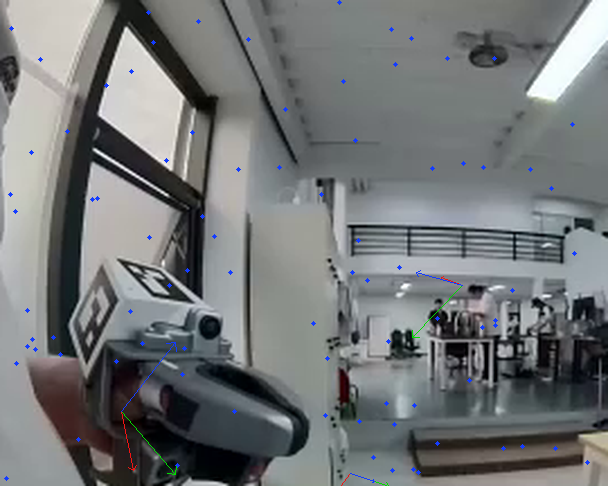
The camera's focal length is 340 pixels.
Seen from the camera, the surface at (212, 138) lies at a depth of 2.29 meters.
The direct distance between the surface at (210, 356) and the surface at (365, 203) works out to 5.68 meters.
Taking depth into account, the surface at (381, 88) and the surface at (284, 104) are 0.73 meters apart.
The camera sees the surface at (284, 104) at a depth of 2.63 meters.
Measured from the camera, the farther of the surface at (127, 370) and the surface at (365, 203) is the surface at (365, 203).
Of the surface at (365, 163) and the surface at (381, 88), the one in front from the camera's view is the surface at (381, 88).
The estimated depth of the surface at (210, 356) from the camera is 0.26 meters.
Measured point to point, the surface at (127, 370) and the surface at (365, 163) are 3.40 meters apart.
